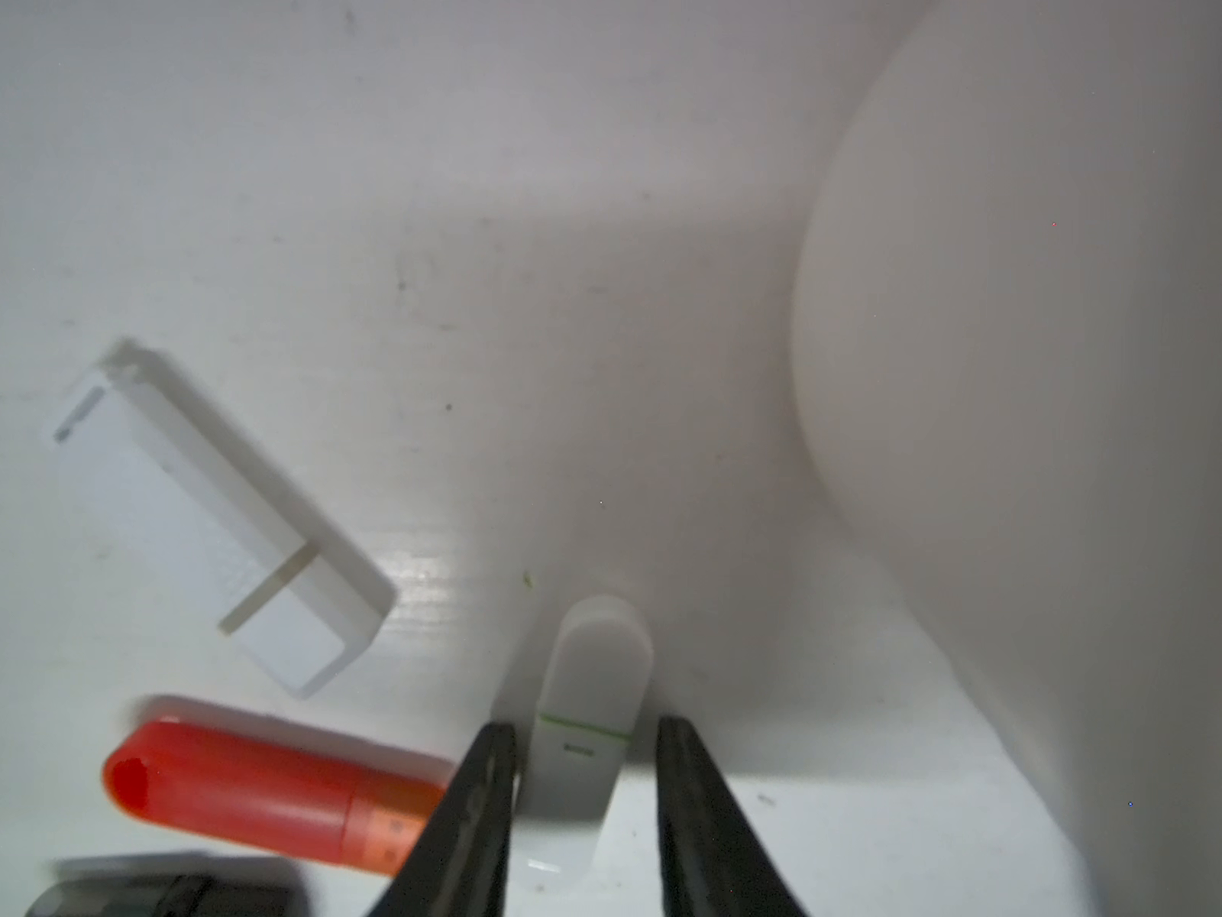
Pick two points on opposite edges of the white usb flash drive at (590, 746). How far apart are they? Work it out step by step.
Real span: about 1.7 cm
Opposite edges: (531, 730), (626, 757)
Span in pixels = sqrt((626 - 531)^2 + (757 - 730)^2) = 99 px
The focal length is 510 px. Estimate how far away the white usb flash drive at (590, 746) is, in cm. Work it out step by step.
Distance = focal length * real span / span in pixels = 510 * 1.7 / 99 = 8.8 cm
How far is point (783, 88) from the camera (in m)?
0.063
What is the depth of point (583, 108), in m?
0.064
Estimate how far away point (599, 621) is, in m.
0.081
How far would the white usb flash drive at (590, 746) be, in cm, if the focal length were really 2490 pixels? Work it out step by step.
Distance = focal length * real span / span in pixels = 2490 * 1.7 / 99 = 42.8 cm
